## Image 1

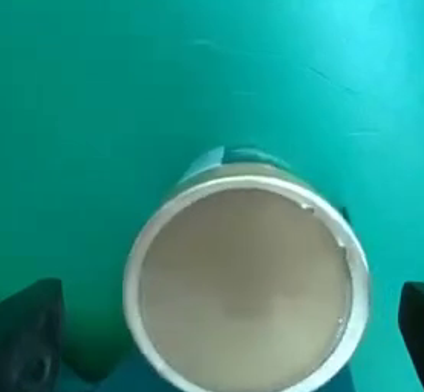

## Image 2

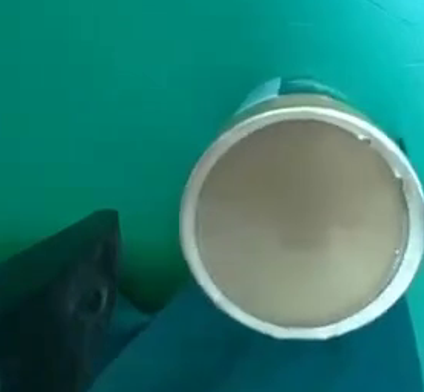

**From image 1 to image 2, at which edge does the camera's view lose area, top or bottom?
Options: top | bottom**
top

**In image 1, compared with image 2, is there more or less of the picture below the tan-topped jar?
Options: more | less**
less

